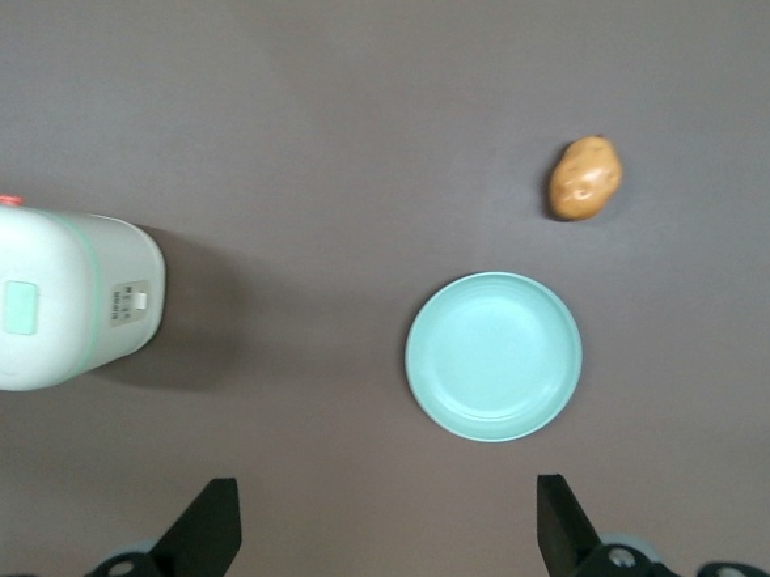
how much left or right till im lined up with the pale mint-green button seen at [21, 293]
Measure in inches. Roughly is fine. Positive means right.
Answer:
-13
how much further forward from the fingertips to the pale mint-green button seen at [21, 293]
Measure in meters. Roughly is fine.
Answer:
0.27
